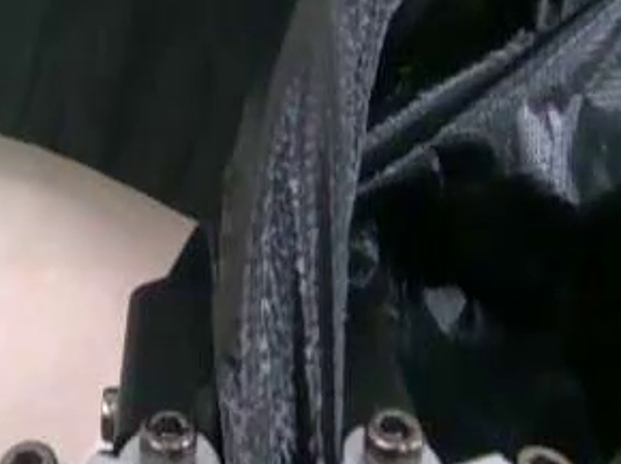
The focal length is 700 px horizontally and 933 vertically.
I need to know if the surface at <110, 328> is closer than 230 millimetres to the camera. Return JSON.
Answer:
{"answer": false}
Is the camera closer to the garbage bag at <566, 116> than to the surface at <264, 315>? Return JSON.
Answer:
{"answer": false}
From where the camera is, is the surface at <31, 13> the more distant one compared to the surface at <26, 276>? Return JSON.
Answer:
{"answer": false}
What's the camera depth reading for the surface at <332, 22> in millimetres? Return JSON.
Answer:
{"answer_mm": 112}
